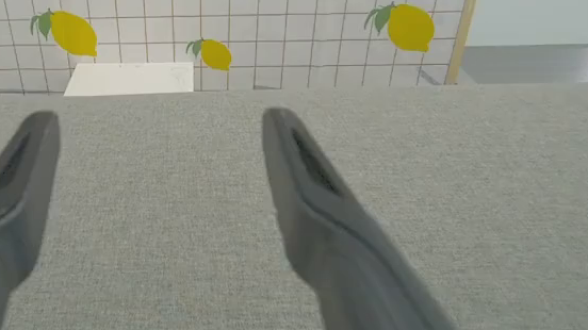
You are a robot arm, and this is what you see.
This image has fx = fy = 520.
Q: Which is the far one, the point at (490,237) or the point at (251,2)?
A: The point at (251,2).
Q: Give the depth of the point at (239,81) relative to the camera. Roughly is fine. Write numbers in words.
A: Ninety-five centimetres.
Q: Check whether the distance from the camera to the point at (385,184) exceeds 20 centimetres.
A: Yes.
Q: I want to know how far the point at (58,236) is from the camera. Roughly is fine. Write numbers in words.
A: Twenty-eight centimetres.
